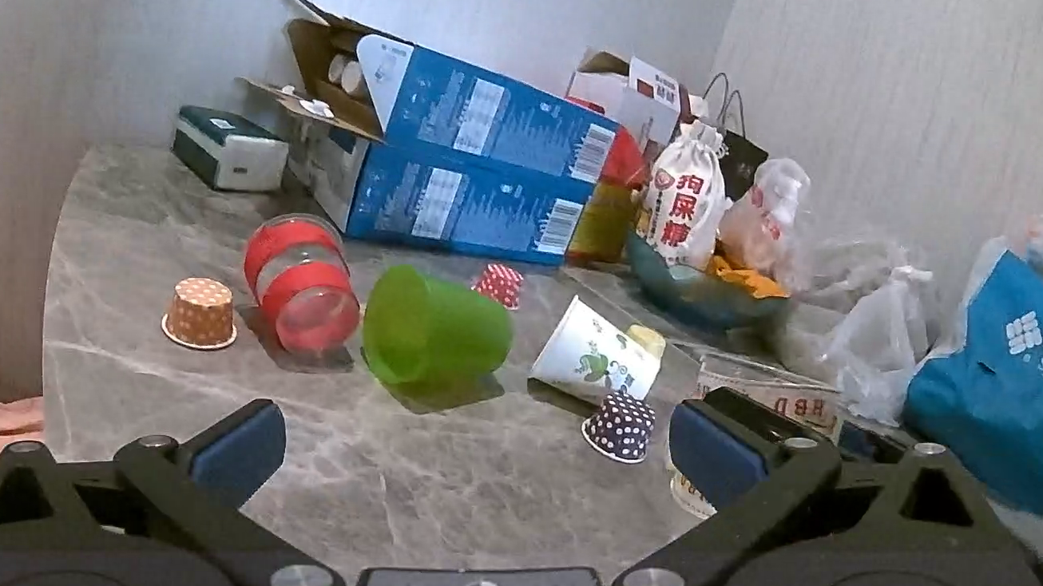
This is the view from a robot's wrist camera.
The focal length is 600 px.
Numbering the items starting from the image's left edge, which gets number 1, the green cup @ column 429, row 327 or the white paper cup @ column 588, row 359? the green cup
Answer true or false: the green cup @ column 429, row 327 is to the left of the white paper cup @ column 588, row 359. true
